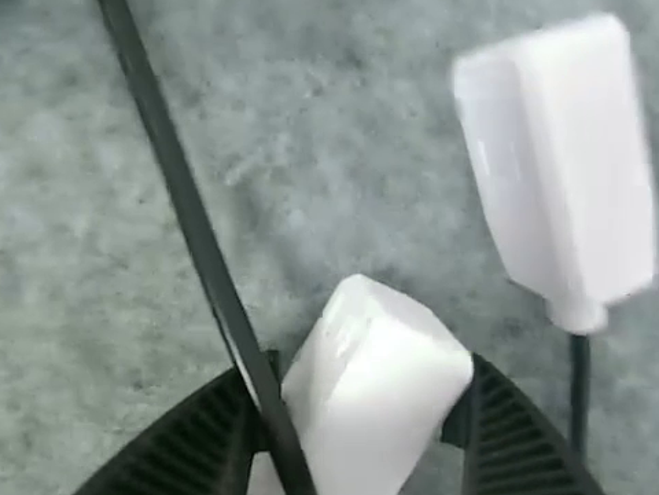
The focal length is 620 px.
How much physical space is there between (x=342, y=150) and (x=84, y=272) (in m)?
0.056

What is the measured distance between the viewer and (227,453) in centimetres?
10.0

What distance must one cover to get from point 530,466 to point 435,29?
0.277ft

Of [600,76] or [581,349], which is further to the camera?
[581,349]

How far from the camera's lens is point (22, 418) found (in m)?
0.123

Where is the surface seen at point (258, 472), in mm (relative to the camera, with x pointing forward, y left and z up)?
(112, 13, -41)

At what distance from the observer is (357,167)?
127 millimetres

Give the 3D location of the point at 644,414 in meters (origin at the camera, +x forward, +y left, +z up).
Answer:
(0.147, -0.076, -0.040)

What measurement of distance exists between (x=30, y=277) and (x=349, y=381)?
2.54 inches

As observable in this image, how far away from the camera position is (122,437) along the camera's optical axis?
12.7cm

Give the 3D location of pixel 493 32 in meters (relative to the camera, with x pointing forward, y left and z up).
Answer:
(0.128, -0.033, 0.044)

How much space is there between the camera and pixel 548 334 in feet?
0.457

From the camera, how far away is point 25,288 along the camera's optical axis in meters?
0.120

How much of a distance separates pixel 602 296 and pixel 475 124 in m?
0.040

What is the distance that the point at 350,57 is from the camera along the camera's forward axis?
12.4 centimetres

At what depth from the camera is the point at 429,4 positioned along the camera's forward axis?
0.125 metres

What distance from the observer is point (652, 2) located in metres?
0.134

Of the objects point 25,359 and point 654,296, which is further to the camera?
point 654,296

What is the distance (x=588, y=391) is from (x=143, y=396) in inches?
3.75

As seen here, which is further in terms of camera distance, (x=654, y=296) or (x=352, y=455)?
(x=654, y=296)

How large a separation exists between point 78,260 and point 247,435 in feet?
0.156
